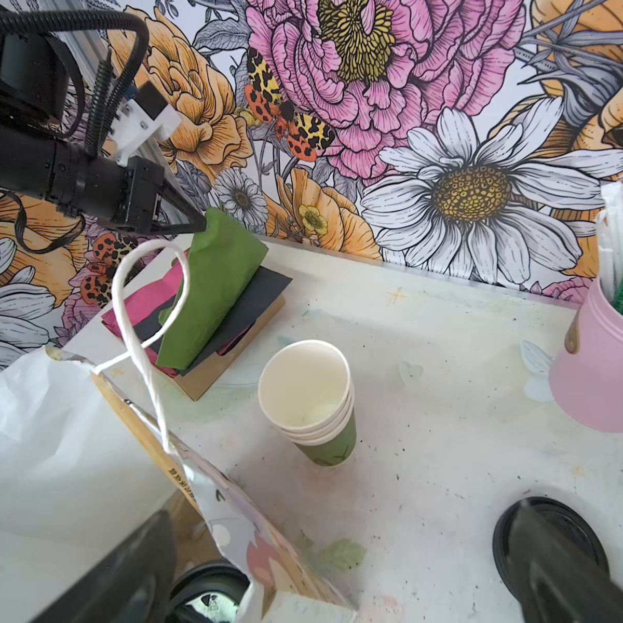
Which direction in the camera image, right or left, would you advise sending the gripper so it ends up farther from the pink cup? Answer in JSON.
Answer: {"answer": "left"}
With the picture turned half a revolution, where would the gripper lie relative to the pink cup, right or left? Answer in JSON.
Answer: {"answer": "right"}
